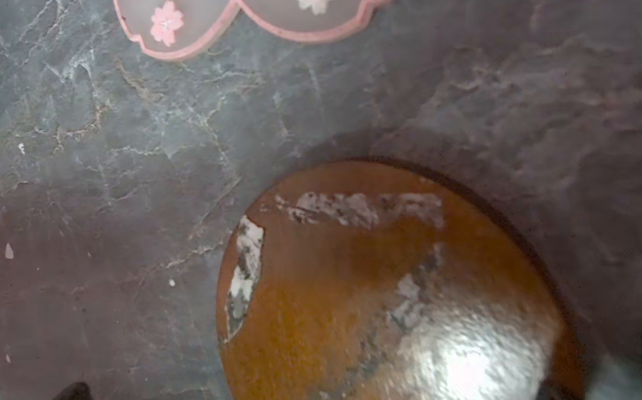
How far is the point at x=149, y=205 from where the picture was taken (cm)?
18.1cm

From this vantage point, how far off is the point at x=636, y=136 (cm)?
10.0cm

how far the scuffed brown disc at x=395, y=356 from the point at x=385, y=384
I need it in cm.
0.9cm

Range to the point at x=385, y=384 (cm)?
12.9cm

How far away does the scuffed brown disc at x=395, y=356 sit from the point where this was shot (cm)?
12.6cm

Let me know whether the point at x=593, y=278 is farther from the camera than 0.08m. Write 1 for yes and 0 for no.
1

